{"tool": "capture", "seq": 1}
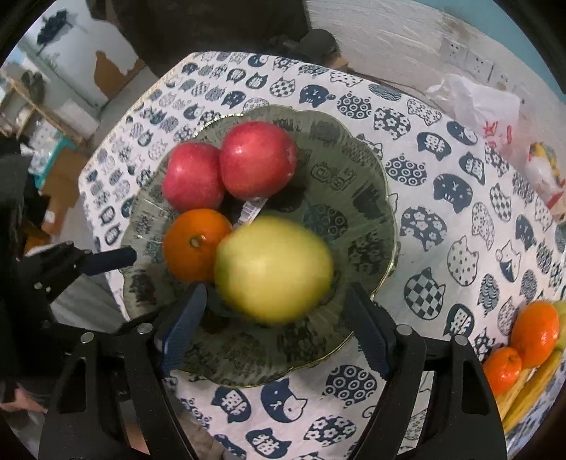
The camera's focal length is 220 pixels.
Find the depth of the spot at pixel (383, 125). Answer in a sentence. The spot at pixel (383, 125) sits about 18.9 centimeters away.
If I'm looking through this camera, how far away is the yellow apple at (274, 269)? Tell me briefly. 11.9 centimeters from the camera.
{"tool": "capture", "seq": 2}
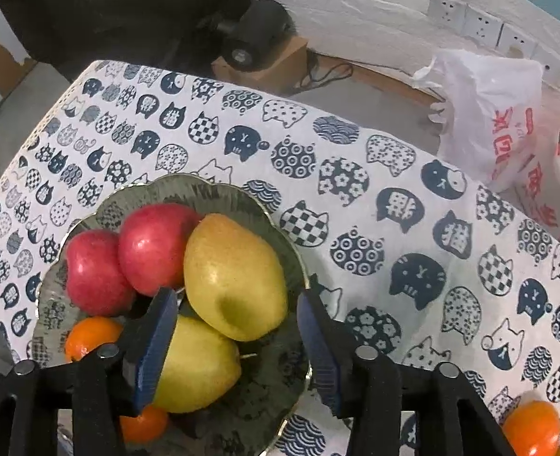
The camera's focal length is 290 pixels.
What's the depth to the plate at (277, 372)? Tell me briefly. Looks like 18.8 centimeters.
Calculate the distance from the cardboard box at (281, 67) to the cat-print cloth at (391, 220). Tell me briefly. Close to 65.1 centimeters.
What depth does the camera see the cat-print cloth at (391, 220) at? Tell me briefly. Close to 20.9 centimeters.
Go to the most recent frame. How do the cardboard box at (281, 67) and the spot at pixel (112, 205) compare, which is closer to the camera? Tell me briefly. The spot at pixel (112, 205).
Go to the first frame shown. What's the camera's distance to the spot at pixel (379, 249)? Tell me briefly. Maybe 15.5 centimeters.
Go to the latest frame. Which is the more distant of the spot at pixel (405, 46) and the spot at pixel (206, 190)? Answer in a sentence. That's the spot at pixel (405, 46).
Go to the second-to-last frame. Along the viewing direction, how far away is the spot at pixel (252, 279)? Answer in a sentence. It's 11.9 centimeters away.
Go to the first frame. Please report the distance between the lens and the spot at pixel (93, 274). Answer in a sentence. The spot at pixel (93, 274) sits about 13.6 centimeters away.
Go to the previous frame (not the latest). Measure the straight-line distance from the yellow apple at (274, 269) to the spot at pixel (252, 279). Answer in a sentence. It comes to 1.4 centimeters.
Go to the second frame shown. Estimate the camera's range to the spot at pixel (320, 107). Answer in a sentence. It's roughly 74.3 centimeters from the lens.
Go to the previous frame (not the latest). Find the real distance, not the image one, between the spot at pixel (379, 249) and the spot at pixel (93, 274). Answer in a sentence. I'd say 23.8 centimeters.
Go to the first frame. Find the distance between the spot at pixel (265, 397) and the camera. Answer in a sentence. It's roughly 13.8 centimeters from the lens.
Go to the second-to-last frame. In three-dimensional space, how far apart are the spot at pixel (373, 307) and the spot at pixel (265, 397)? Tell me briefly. Straight line: 12.4 centimeters.
